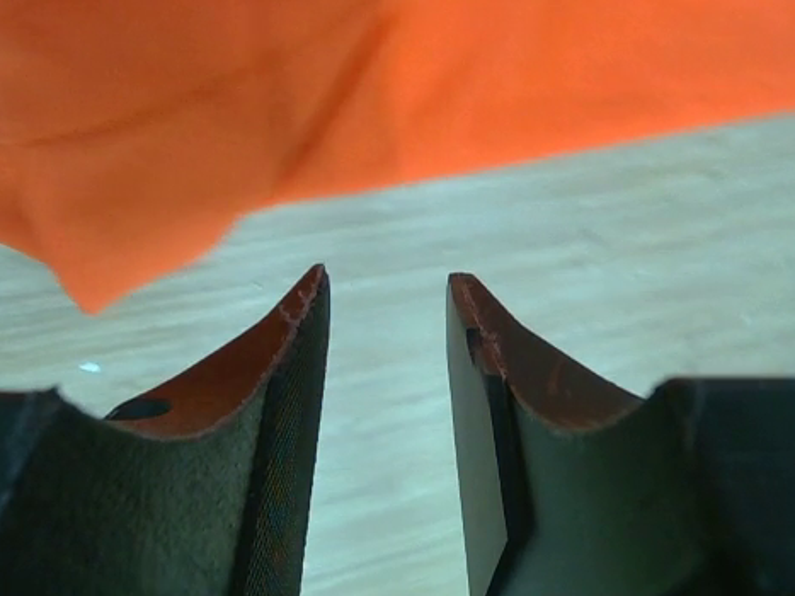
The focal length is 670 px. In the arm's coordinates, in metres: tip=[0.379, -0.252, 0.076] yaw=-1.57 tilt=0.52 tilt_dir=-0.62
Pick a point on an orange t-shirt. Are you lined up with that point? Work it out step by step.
Orange t-shirt: pixel (160, 14)
Spot straight below the gripper: (336, 188)
Error right in the picture ≈ -0.040 m
Error up in the picture ≈ 0.055 m
Picture right, in the arm's axes = (cos(yaw), sin(yaw)) = (cos(-1.57), sin(-1.57)) = (0.001, -1.000)
Picture up, in the arm's axes = (-sin(yaw), cos(yaw)) = (1.000, 0.001)
Move = error right × picture right + error up × picture up = -0.040 × (0.001, -1.000) + 0.055 × (1.000, 0.001) = (0.055, 0.040) m
Goal = tip + move = (0.379, -0.252) + (0.055, 0.040) = (0.434, -0.212) m
Distance to move = √(0.055² + 0.040²) = 0.068 m
Lined up (within 0.02 m)? 0.068 ≥ 0.02, so no
